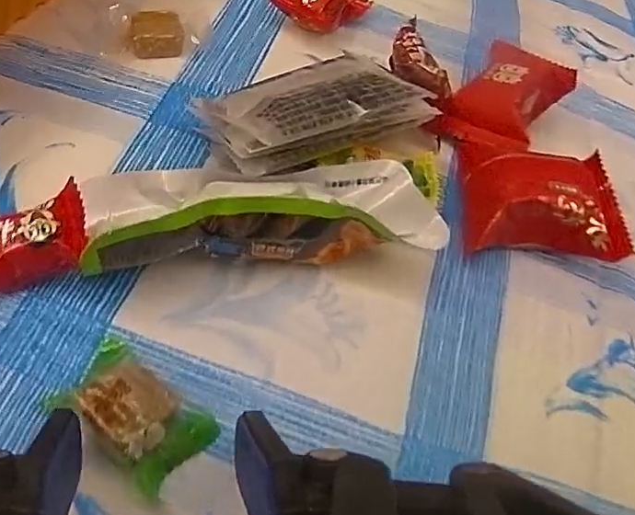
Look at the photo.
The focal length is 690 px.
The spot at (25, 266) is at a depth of 181 millimeters.
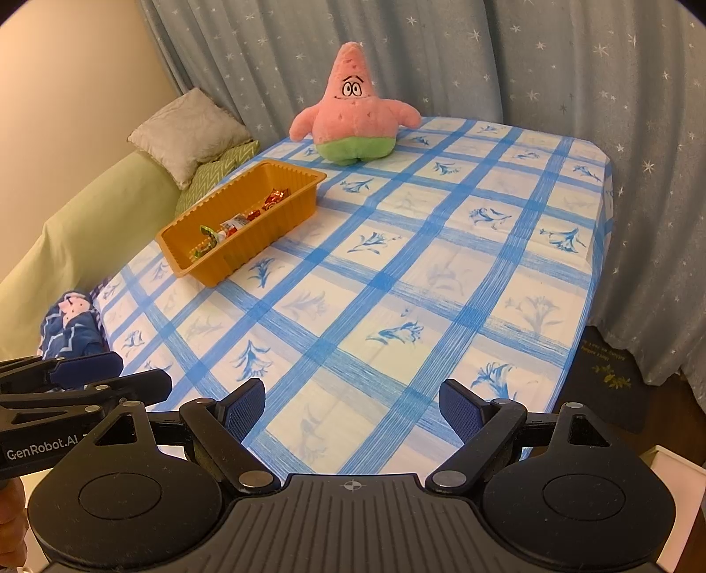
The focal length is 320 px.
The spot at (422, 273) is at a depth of 382 millimeters.
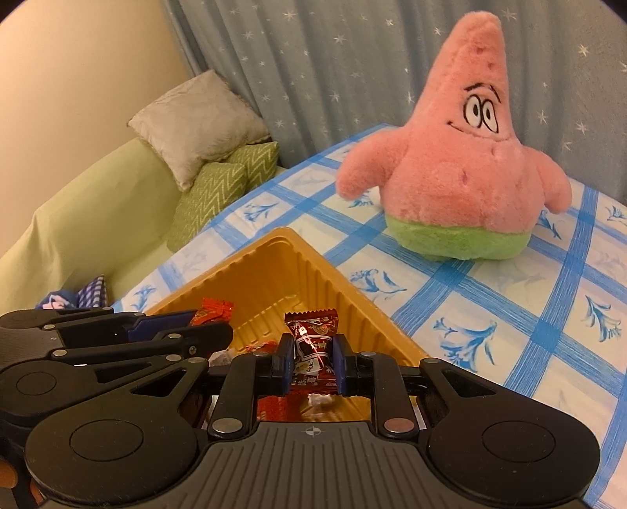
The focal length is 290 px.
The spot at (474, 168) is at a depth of 189 millimeters.
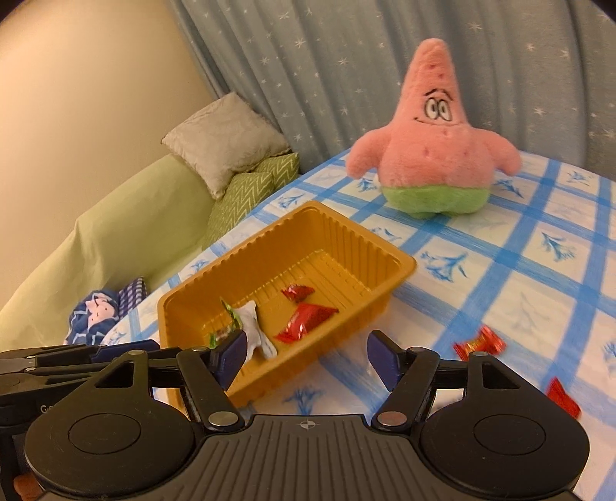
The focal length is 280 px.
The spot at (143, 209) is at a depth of 1108 millimeters.
